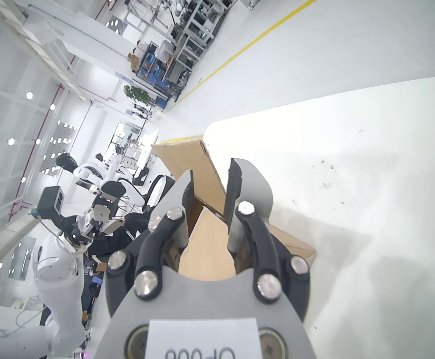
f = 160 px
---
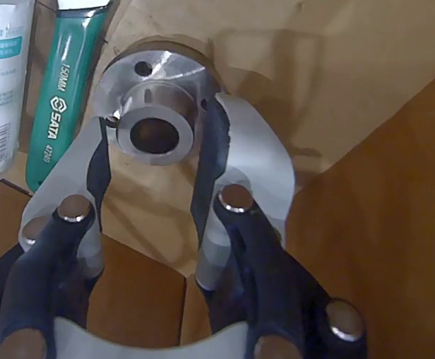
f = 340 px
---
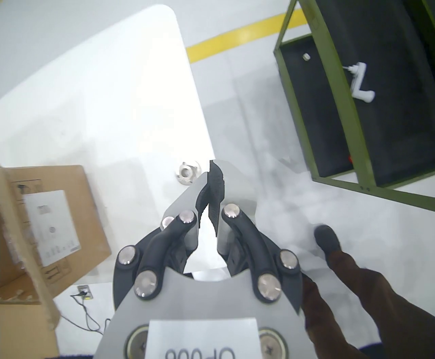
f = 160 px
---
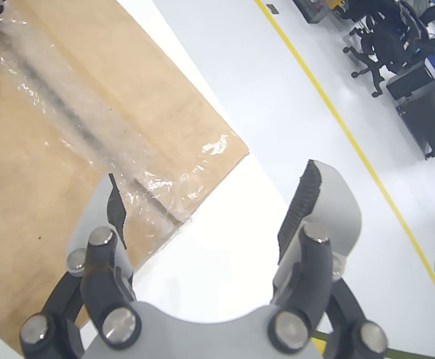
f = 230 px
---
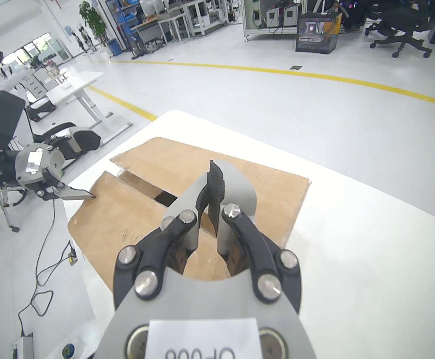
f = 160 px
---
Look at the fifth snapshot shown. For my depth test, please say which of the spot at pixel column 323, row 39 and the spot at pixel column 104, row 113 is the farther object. the spot at pixel column 104, row 113
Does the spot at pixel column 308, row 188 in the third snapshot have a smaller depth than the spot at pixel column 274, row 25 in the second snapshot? no
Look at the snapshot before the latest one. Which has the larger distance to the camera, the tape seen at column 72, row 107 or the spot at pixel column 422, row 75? the spot at pixel column 422, row 75
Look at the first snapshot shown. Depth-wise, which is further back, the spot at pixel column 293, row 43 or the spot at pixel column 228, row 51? the spot at pixel column 228, row 51
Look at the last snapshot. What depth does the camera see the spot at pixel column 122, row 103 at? approx. 2.59 m
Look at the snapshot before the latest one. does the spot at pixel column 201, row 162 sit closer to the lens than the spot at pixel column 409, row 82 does yes
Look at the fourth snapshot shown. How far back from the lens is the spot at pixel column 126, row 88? approx. 0.21 m
